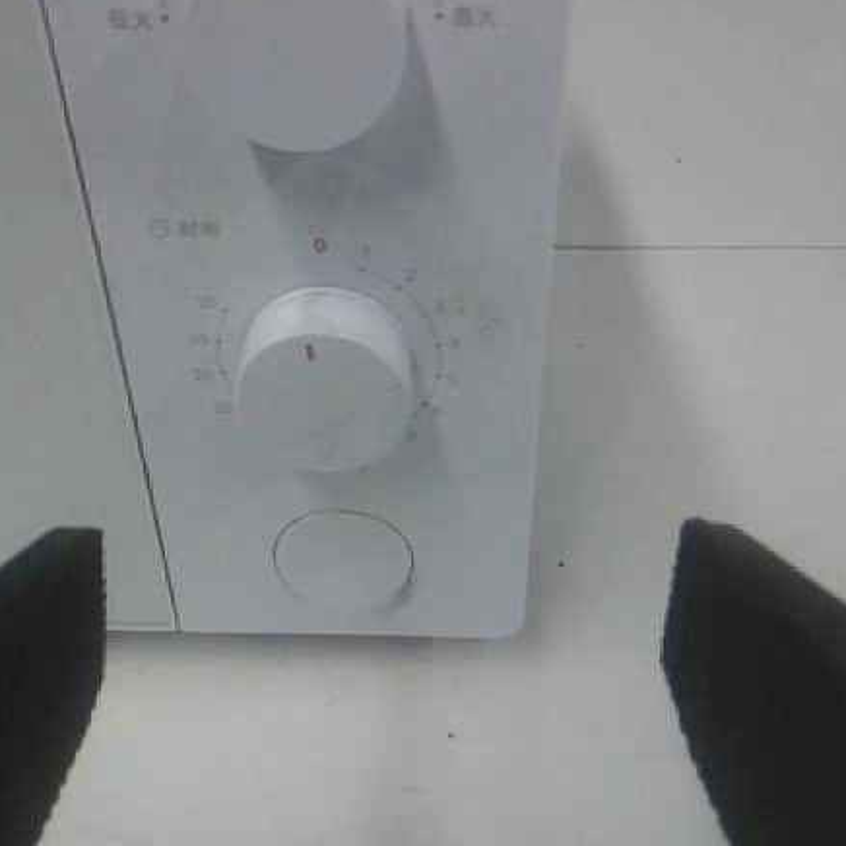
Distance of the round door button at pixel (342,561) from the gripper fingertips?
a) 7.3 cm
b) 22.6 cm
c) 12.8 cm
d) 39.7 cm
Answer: c
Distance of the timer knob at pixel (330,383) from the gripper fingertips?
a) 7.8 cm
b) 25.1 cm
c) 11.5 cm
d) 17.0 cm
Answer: a
